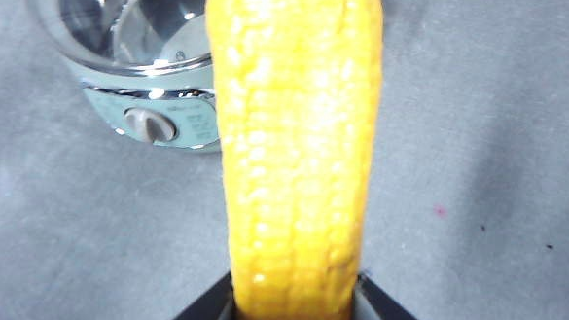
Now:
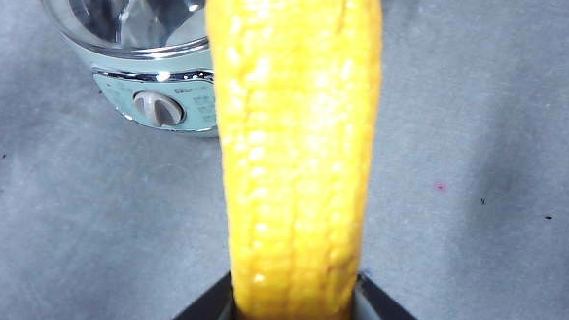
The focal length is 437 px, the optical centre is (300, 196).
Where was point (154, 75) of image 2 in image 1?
[146, 92]
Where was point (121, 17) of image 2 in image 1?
[113, 28]
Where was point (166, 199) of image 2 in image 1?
[157, 216]
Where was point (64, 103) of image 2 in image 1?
[55, 111]
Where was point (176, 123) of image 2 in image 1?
[168, 139]
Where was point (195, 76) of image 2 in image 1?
[189, 94]
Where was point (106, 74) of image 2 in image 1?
[96, 89]
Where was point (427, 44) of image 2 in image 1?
[429, 61]
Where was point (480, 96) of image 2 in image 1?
[482, 118]
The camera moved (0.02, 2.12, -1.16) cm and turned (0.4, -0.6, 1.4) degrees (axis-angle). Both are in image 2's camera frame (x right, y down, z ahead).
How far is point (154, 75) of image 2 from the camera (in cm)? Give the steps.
Same point in image 1: (146, 92)
Lens distortion: small
Corrected for the turn = (146, 92) rotated by (-0.4, 0.6, -1.4) degrees = (149, 99)
Parallax in y = 99 - 75 = 24 px
Pixels from centre = 99 - 196 = -97 px
Depth = (focal length · move down - pixels from centre · move ahead) / parallax = (437 · 2.12 - (-97) · (-1.16)) / 24 = (926.44 - 112.52) / 24 = 813.92 / 24 = 33.9 cm
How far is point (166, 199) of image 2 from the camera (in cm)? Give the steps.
Same point in image 1: (157, 216)
Lens distortion: small
Corrected for the turn = (157, 216) rotated by (-0.4, 0.6, -1.4) degrees = (163, 222)
Parallax in y = 222 - 199 = 23 px
Pixels from centre = 222 - 196 = 26 px
Depth = (focal length · move down - pixels from centre · move ahead) / parallax = (437 · 2.12 - 26 · (-1.16)) / 23 = (926.44 - (-30.16)) / 23 = 956.6 / 23 = 41.6 cm
